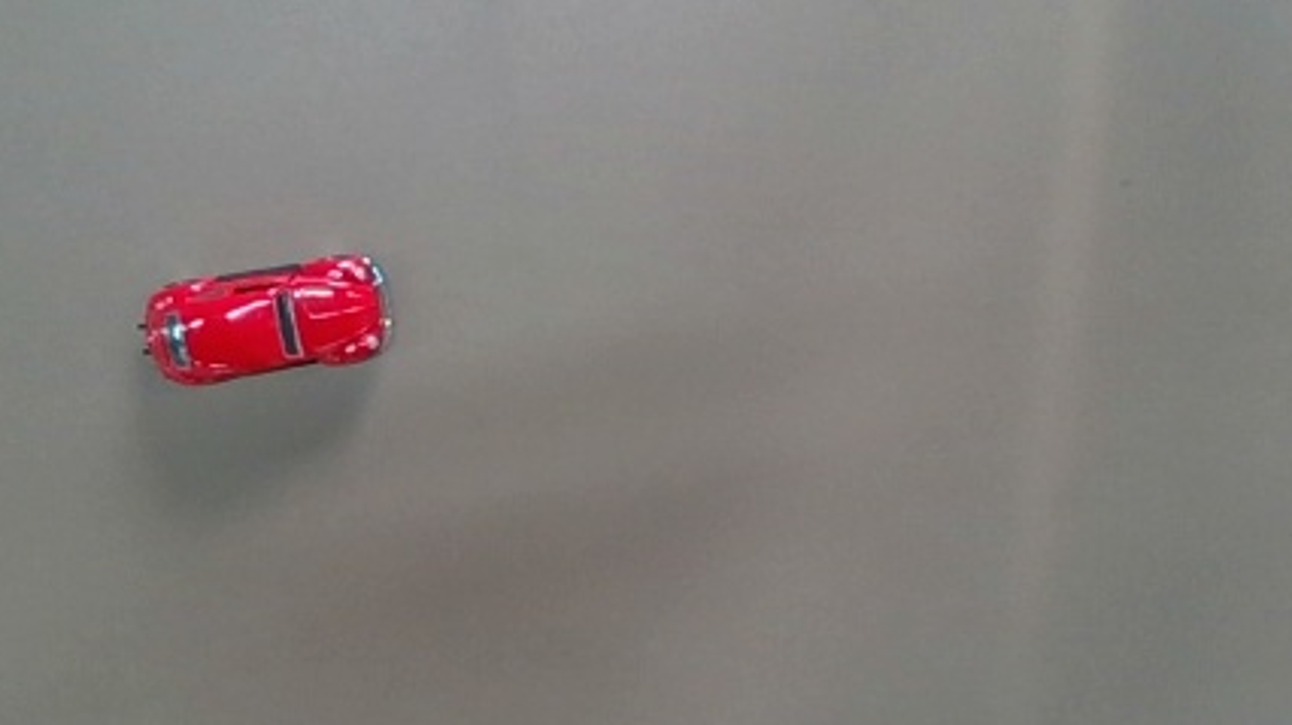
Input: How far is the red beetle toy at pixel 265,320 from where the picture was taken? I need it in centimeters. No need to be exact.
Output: about 51 cm
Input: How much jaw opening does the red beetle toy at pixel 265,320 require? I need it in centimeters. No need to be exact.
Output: about 4 cm
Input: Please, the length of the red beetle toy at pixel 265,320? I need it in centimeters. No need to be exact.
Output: about 11 cm
